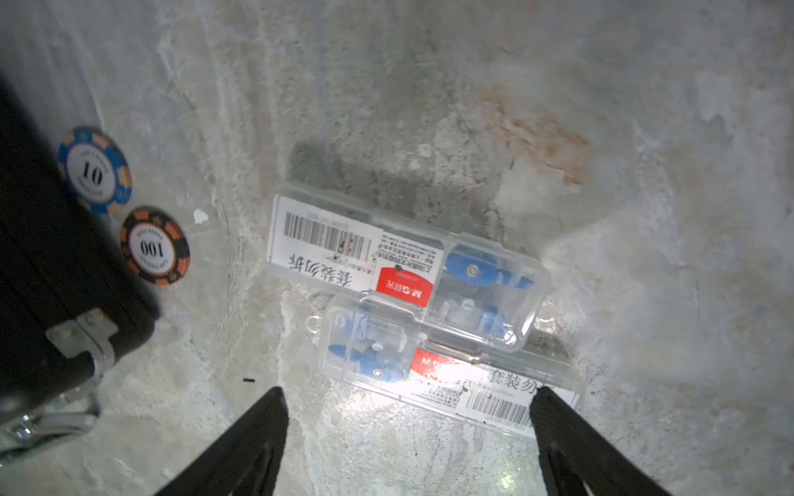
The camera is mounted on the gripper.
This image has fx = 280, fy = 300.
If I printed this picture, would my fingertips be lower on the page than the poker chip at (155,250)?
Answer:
yes
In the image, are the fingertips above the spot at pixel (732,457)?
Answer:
yes
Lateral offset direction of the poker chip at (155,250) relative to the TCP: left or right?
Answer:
left
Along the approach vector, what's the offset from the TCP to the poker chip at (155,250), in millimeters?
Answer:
73 millimetres
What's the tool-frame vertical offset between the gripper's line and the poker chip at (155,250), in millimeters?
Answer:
17 millimetres up
